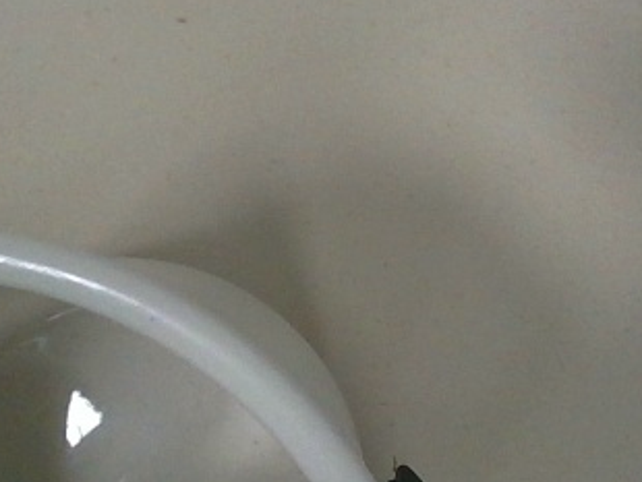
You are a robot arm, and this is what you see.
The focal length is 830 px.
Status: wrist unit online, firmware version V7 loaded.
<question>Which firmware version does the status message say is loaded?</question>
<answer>V7</answer>
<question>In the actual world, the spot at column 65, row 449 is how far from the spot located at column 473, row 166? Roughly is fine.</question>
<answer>102 millimetres</answer>
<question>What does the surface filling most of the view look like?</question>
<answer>A plain, pale beige-grey surface</answer>
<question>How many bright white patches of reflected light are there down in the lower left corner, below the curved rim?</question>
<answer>There is one bright white patch.</answer>
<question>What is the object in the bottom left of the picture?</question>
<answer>A white, glossy bowl-like dish</answer>
